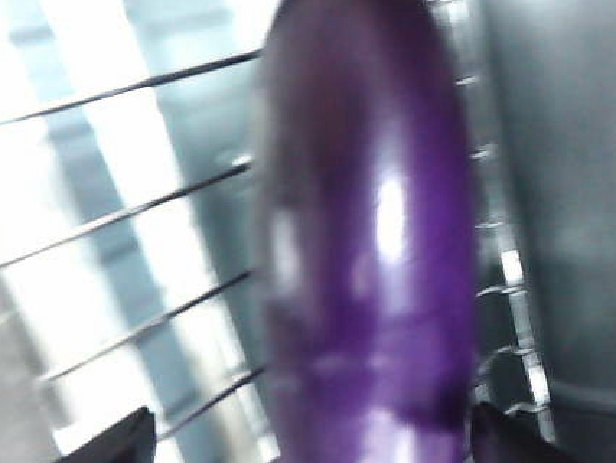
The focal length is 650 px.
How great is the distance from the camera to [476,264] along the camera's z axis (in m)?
0.117

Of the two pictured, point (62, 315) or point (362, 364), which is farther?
point (62, 315)

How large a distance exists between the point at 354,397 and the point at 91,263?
119 mm

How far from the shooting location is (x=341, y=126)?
10.5 centimetres

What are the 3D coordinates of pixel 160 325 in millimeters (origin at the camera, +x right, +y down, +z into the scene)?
(-50, 32, 218)

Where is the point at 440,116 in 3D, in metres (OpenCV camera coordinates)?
(0.021, -0.019, 0.106)

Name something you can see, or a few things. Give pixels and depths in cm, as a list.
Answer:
- purple skin (365, 316): 10.8 cm

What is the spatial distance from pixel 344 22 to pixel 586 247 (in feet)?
0.904

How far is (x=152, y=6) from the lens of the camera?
21.1 centimetres

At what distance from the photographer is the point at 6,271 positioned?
7.30 inches

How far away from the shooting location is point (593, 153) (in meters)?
0.322

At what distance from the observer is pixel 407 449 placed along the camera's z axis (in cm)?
11.2

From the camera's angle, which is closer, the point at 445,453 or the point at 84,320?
the point at 445,453

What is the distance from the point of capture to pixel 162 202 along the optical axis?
219mm

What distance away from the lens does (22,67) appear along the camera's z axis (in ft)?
0.621

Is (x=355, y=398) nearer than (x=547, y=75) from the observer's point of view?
Yes

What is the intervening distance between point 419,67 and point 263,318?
0.054m

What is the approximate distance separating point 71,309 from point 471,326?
13.1 cm
